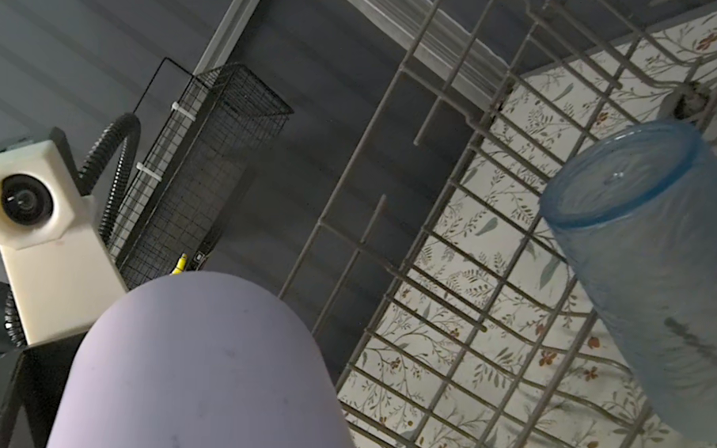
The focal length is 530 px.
the blue-grey cup near column 692, row 278 camera range (metres) ... 0.284
closer: point column 367, row 47 or point column 443, row 443 ... point column 443, row 443
point column 714, row 274 depth estimate (metres) ... 0.284
point column 248, row 118 depth from viewpoint (metres) ... 0.741
point column 157, row 154 vs point column 331, row 132 nearer camera ... point column 157, row 154
lens-to-point column 36, row 112 distance (metres) ... 0.644
true distance the blue-grey cup near column 692, row 278 to point column 367, row 47 (metres) ... 0.628
3D distance between point column 443, row 443 and point column 248, row 118 (metres) ... 0.457
